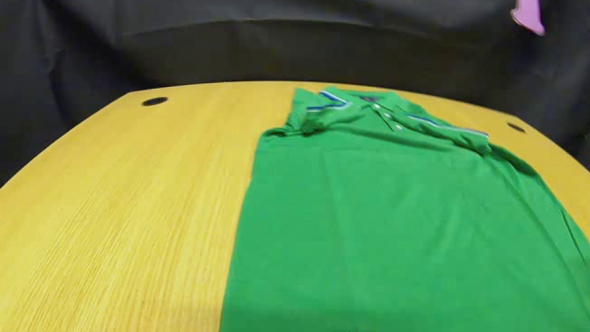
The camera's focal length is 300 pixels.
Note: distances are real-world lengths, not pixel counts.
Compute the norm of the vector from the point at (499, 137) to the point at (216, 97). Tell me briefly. Estimated: 0.553 m.
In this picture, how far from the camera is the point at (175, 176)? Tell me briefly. About 0.268 m.
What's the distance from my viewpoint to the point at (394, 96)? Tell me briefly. The depth is 0.542 m.
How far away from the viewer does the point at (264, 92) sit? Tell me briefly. Around 0.569 m.
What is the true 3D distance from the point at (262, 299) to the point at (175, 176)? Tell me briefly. roughly 0.173 m
